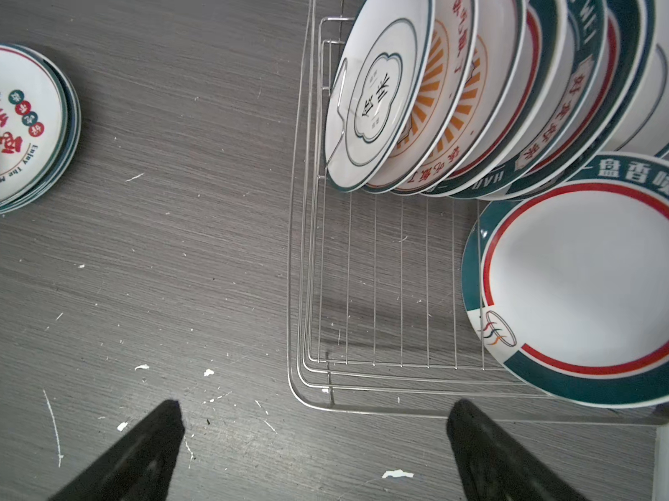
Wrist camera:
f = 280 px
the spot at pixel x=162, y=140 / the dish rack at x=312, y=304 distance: 27.1 centimeters
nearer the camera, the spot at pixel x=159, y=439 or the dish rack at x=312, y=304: The spot at pixel x=159, y=439
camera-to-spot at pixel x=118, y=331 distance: 30.7 centimeters
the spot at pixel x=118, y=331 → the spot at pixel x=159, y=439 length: 31.0 centimeters
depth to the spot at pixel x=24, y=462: 27.8 centimeters
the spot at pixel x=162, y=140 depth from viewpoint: 34.5 centimeters
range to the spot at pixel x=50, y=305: 30.5 centimeters
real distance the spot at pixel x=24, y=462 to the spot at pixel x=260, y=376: 26.6 centimeters
